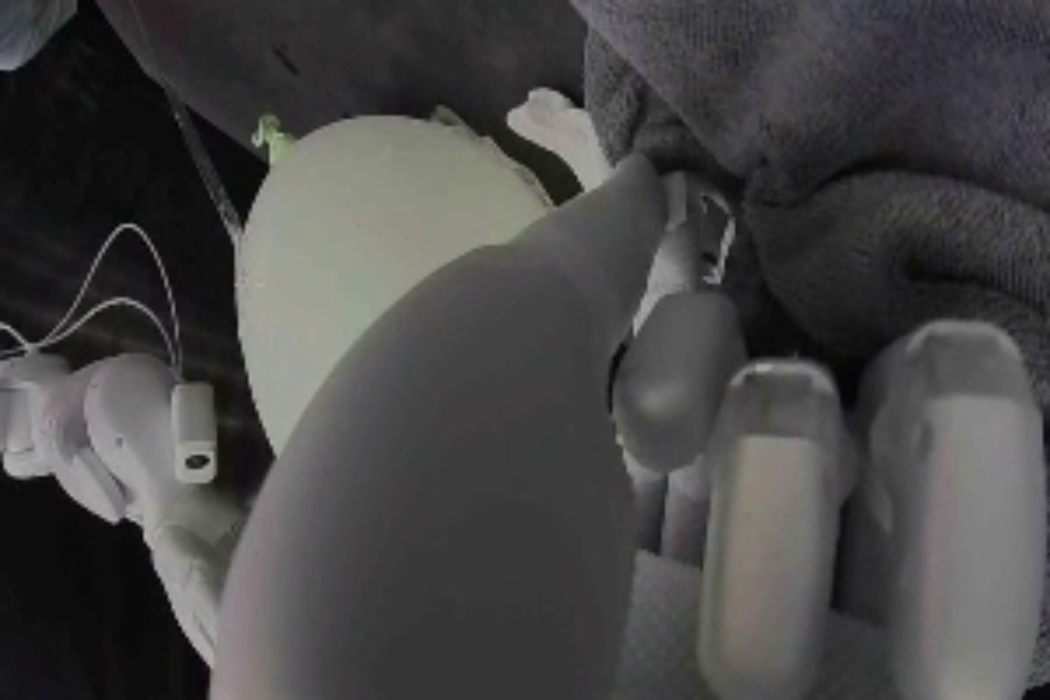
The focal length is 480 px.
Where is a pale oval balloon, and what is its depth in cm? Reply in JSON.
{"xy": [351, 218], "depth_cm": 15.8}
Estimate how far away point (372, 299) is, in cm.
15.5
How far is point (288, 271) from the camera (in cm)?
15.9
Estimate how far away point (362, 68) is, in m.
0.211
